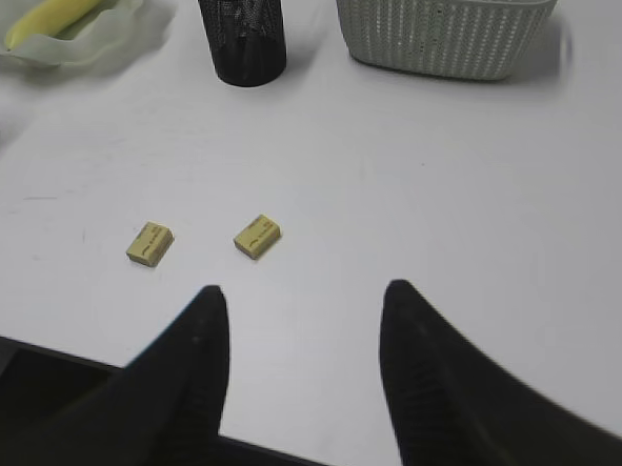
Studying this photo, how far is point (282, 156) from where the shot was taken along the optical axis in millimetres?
452

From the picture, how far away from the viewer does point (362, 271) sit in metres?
0.38

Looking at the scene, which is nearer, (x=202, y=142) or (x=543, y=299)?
(x=543, y=299)

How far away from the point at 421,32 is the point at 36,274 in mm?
377

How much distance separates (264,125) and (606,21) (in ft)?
1.24

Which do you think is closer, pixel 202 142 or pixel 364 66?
pixel 202 142

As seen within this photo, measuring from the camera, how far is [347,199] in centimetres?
42.0

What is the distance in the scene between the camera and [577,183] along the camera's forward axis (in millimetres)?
416

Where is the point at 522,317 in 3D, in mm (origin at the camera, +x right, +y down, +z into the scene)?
(143, 57, 353)

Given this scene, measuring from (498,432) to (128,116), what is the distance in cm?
48.9

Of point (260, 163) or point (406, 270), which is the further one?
point (260, 163)

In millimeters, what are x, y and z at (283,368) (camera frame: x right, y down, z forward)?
(-18, 89, 341)

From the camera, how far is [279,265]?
387 millimetres

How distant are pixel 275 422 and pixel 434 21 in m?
0.35

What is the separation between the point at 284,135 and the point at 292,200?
3.02 inches

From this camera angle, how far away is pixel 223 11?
17.71 inches

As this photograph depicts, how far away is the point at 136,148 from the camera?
0.47m

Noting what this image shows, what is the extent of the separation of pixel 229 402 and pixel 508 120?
1.102ft

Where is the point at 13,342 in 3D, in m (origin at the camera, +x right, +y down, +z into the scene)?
(-0.209, 0.077, 0.368)

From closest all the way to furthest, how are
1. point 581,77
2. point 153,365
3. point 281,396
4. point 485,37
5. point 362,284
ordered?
point 153,365
point 281,396
point 362,284
point 485,37
point 581,77

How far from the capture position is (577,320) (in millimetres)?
350

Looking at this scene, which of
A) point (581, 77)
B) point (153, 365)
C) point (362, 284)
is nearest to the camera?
point (153, 365)

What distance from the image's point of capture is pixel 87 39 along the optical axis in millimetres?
525
